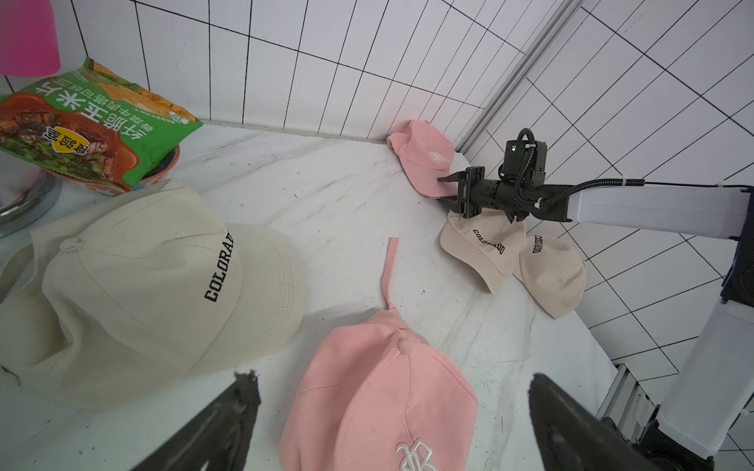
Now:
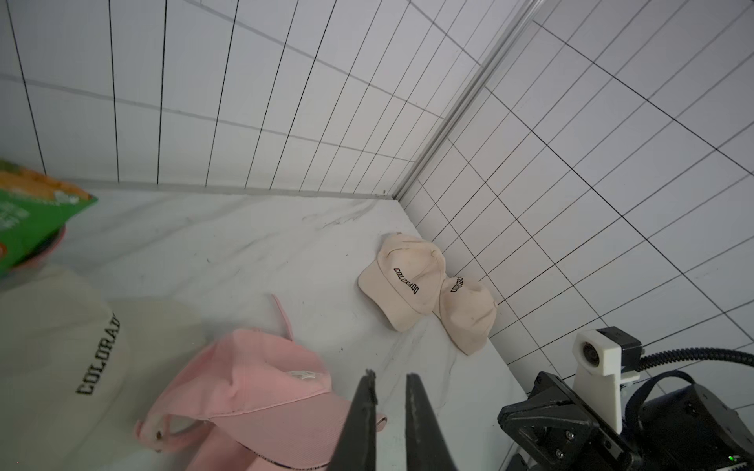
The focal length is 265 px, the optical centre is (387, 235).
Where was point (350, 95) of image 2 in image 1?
[430, 22]
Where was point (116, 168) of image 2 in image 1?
[209, 102]
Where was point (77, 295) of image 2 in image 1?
[199, 207]
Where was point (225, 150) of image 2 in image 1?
[302, 88]
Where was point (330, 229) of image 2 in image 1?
[400, 176]
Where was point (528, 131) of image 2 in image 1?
[639, 55]
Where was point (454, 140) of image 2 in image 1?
[535, 79]
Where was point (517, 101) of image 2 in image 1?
[623, 20]
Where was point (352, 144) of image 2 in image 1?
[423, 84]
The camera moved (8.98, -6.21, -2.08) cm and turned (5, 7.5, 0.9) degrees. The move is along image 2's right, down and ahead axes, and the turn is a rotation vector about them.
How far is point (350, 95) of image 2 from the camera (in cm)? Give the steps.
In image 1: (430, 22)
Lens distortion: small, but non-square pixels can throw off triangulation
Depth by eye ≈ 59.3 cm
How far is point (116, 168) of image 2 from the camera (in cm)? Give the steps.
In image 1: (209, 102)
Lens distortion: small, but non-square pixels can throw off triangulation
Depth by eye ≈ 45.7 cm
